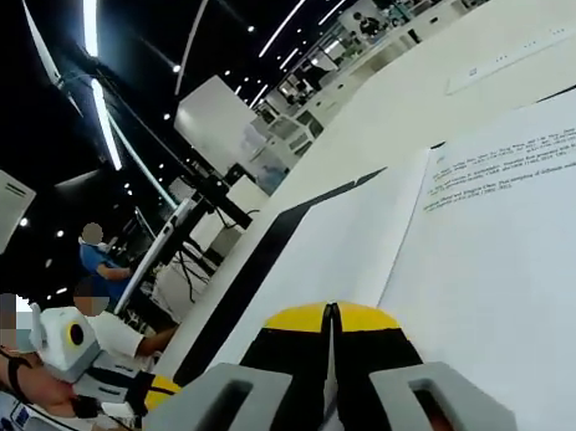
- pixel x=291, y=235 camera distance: 13 in.
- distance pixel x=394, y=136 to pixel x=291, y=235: 7 in.
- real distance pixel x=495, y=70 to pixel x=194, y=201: 21 in.
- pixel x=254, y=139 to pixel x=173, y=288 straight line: 111 in.
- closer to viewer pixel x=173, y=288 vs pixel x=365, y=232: Pixel x=365, y=232.
